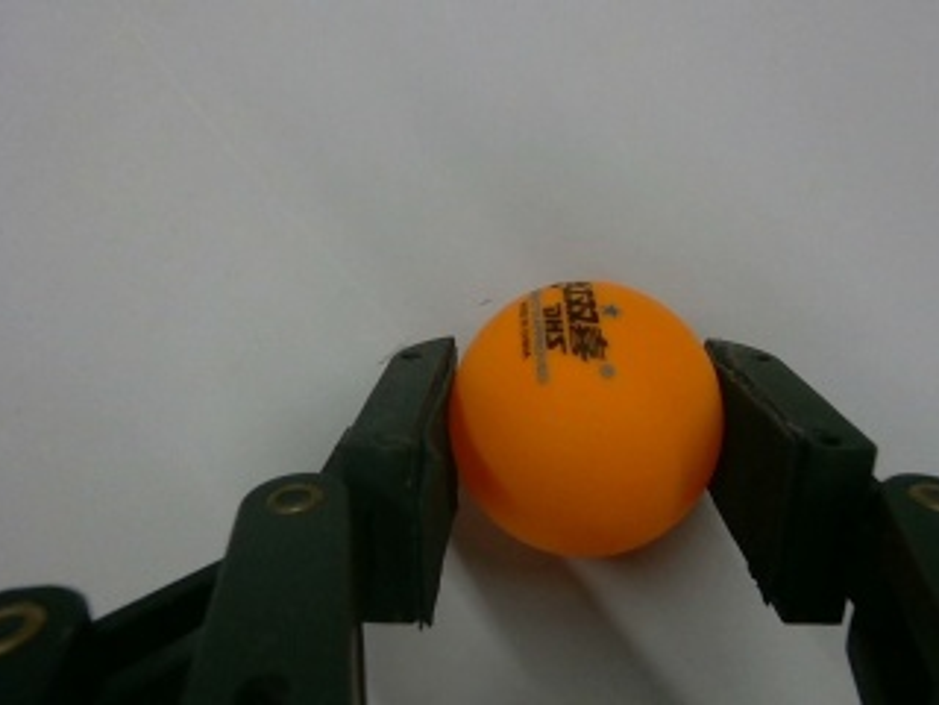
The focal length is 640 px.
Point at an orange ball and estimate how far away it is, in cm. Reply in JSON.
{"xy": [585, 403], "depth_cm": 6.4}
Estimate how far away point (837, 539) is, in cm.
6.9
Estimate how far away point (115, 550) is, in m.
0.103
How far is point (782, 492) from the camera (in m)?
0.069
